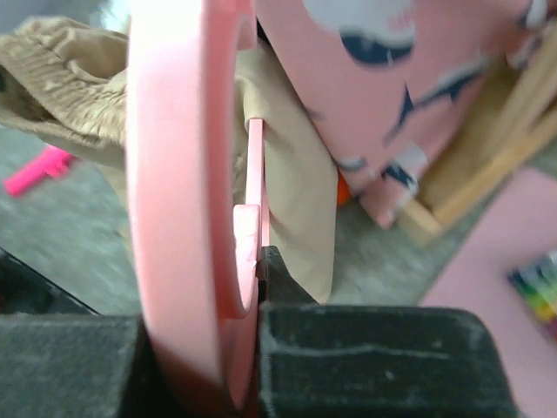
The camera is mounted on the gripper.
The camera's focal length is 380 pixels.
### Depth reading at the point at column 449, row 47?
~264mm.

### What is the true 3D distance from the point at column 77, row 203 to the point at column 95, row 52?
~295mm.

### Judging by depth only, is the point at column 338, row 68 nearer to the viewer than the point at column 95, row 52?
Yes.

### From the viewpoint of this shot, is the point at column 23, row 248 under 700mm away?
Yes.

